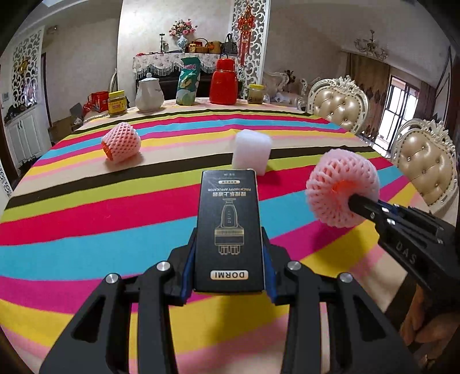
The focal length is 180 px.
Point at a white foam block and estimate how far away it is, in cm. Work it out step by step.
Position in the image: (251, 151)
Opposite edges: (233, 147), (269, 156)
Size in pixels = sqrt((269 - 233)^2 + (156 - 147)^2) = 37 px
Physical size: about 6.1 cm
Depth = focal length * physical size / size in pixels = 180 * 6.1 / 37 = 29.7 cm
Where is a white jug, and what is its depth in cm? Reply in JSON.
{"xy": [150, 93], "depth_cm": 57.5}
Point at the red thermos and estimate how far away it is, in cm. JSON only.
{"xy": [224, 81], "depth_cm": 72.5}
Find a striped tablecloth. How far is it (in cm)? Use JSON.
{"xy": [86, 218], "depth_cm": 19.2}
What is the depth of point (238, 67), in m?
2.30
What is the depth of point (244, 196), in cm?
11.6
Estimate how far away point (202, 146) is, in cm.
39.0
